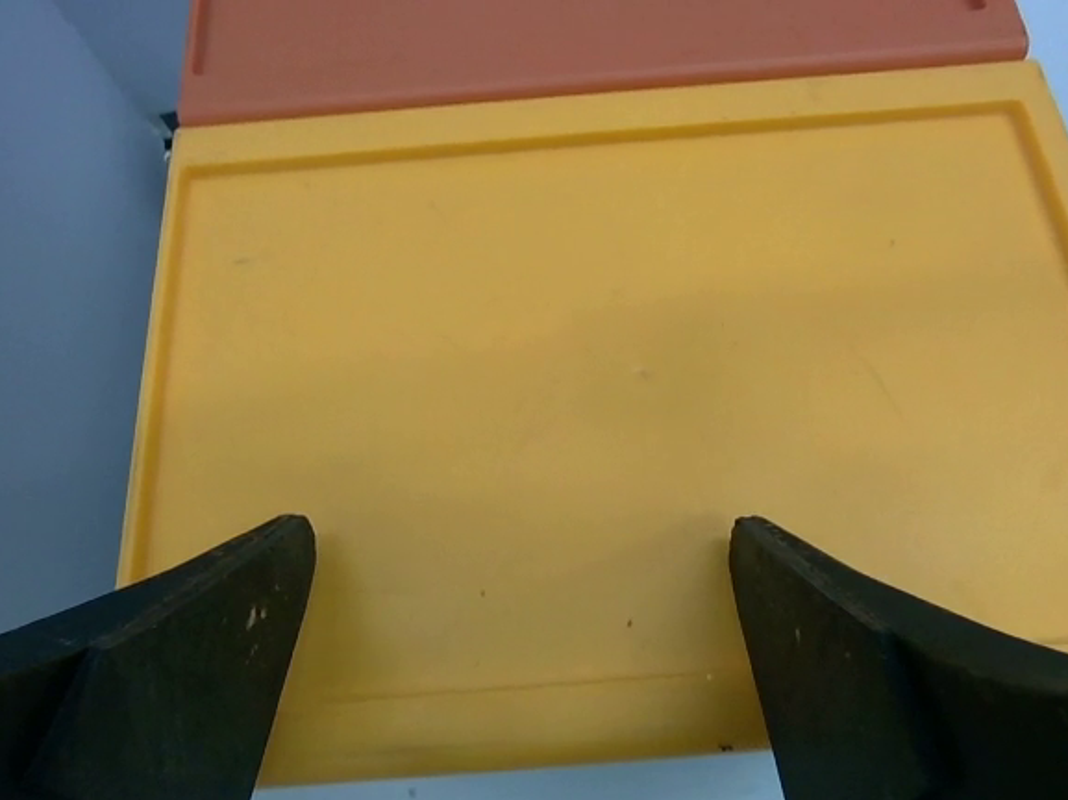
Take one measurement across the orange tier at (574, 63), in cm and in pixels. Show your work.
Real span ≈ 21.5 cm
Opposite edges: (186, 63), (968, 63)
Span in the image = 968 − 186 = 782 px
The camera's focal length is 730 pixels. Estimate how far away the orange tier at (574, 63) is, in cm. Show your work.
Distance = focal length × real span / span in the image = 730 × 21.5 / 782 = 20.1 cm
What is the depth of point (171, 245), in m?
0.18
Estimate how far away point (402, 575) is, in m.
0.15
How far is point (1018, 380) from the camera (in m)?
0.16
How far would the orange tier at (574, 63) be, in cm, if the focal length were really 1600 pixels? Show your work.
Distance = focal length × real span / span in the image = 1600 × 21.5 / 782 = 44.0 cm
